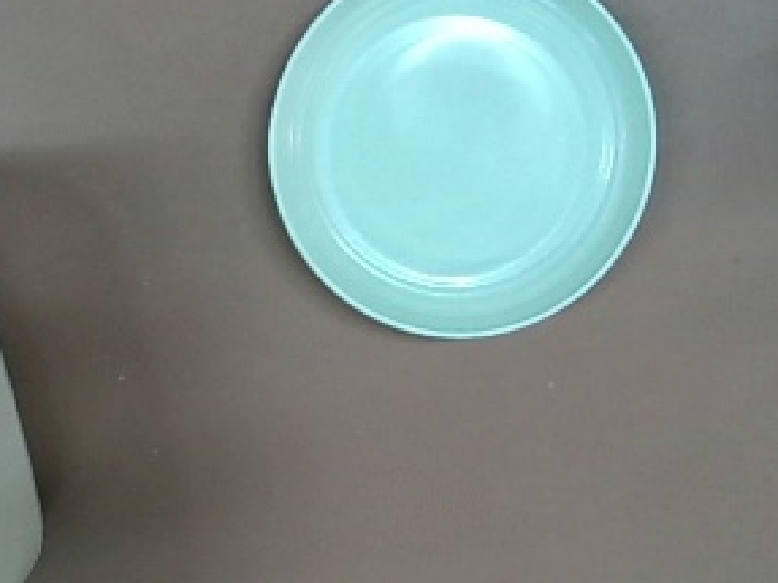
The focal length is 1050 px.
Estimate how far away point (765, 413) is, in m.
0.58
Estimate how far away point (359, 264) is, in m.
0.56
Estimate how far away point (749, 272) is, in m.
0.57
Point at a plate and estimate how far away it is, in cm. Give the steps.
Pixel: (462, 139)
Endpoints: (269, 143), (654, 143)
Size in the image = 654 − 269 = 385 px
True size ≈ 20.0 cm
Depth = focal length × true size / size in the image = 1050 × 20.0 / 385 = 54.5 cm
